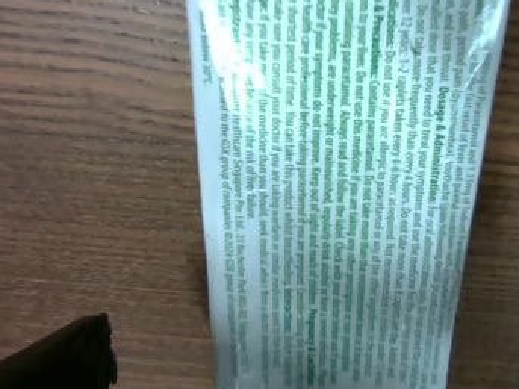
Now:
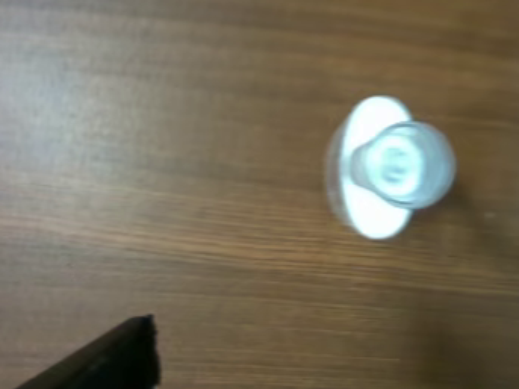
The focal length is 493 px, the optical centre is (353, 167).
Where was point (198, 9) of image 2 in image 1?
out of view
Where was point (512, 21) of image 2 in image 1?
out of view
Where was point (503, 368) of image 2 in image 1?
out of view
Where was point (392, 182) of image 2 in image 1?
out of view
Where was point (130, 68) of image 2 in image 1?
out of view
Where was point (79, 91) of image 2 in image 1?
out of view
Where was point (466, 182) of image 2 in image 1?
out of view
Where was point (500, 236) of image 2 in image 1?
out of view
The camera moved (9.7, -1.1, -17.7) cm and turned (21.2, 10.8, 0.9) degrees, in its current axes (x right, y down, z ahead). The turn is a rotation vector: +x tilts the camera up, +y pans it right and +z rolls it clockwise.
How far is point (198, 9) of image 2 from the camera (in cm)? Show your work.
Match in image 1: out of view, so can't triangulate
Estimated depth ~ 28.9 cm
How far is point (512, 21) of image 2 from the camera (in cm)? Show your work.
Match in image 1: out of view, so can't triangulate
Estimated depth ~ 31.6 cm
